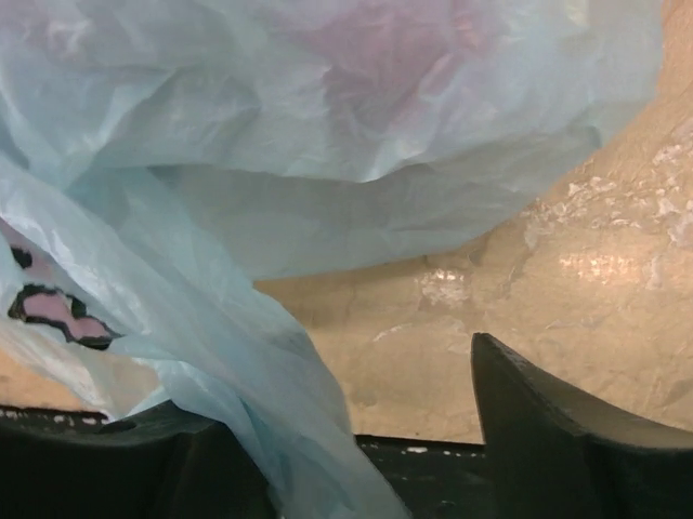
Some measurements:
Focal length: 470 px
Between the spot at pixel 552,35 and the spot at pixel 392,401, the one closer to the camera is the spot at pixel 552,35.
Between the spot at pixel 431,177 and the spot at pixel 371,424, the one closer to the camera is the spot at pixel 431,177.
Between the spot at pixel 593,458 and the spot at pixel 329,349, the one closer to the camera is the spot at pixel 593,458.
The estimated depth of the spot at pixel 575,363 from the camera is 214 mm.
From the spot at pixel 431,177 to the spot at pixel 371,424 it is 136 mm.
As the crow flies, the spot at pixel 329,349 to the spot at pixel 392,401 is 43 mm.
